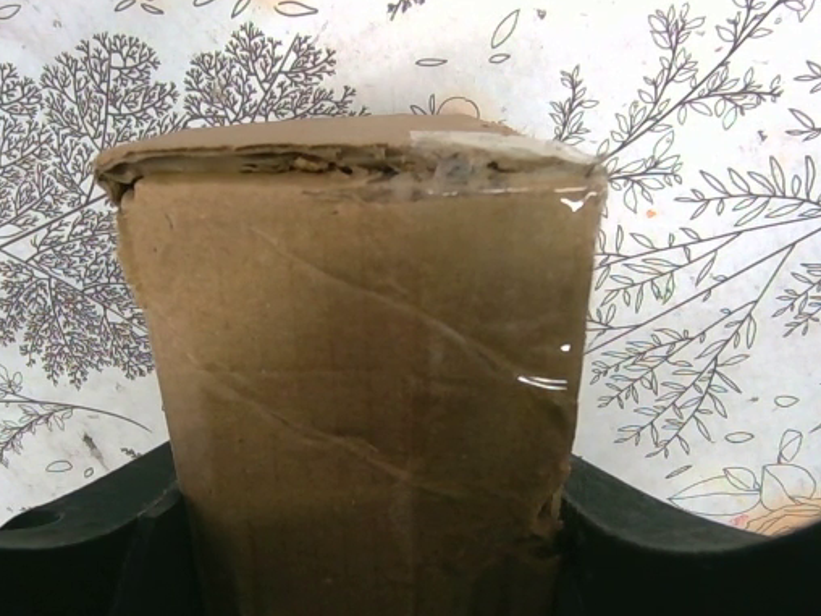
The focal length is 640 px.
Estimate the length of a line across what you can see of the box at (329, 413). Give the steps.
Physical size: about 5.1 cm
Opposite edges: (167, 413), (576, 413)
Apparent size = 576 - 167 = 409 px
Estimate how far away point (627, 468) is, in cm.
18.2
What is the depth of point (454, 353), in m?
0.073
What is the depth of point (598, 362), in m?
0.171
